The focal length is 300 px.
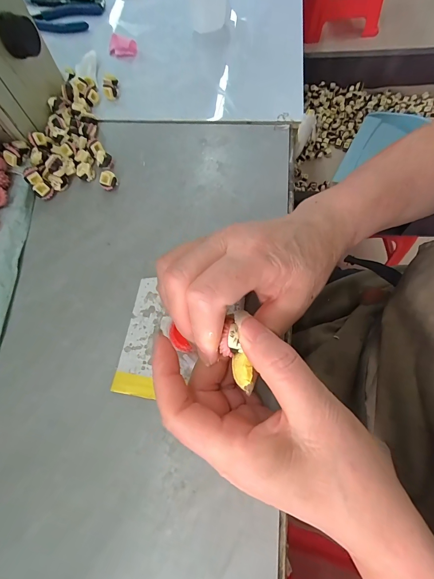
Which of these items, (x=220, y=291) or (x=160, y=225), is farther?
(x=160, y=225)

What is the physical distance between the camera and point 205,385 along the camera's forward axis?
0.177 m

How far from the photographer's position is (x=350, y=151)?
67.9cm

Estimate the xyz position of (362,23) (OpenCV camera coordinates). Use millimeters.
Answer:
(742, -1358, 1534)

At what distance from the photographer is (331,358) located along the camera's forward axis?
31.8cm

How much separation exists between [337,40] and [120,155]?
5.965ft

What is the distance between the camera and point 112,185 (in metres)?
0.292

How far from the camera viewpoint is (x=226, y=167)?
298 millimetres

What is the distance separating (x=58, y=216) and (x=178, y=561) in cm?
28.8

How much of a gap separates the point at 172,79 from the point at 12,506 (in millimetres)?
430

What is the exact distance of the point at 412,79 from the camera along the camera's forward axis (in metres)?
0.676

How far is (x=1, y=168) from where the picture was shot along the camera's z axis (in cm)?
28.1

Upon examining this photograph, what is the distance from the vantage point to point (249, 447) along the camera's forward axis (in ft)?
0.458

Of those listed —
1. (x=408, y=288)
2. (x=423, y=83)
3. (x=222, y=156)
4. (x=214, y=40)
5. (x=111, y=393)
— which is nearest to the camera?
(x=111, y=393)

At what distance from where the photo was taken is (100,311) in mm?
247

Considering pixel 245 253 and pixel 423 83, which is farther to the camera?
pixel 423 83

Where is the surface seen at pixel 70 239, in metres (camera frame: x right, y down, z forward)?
(-0.135, -0.046, 0.277)

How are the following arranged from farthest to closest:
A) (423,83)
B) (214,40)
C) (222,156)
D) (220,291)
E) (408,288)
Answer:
1. (423,83)
2. (214,40)
3. (222,156)
4. (408,288)
5. (220,291)

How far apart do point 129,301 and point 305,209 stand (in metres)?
0.156

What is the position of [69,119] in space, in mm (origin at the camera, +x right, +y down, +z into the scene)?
(-157, -180, 319)

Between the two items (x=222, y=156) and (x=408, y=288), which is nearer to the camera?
(x=408, y=288)

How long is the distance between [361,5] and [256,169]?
69.91 inches

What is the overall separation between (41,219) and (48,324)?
0.110m
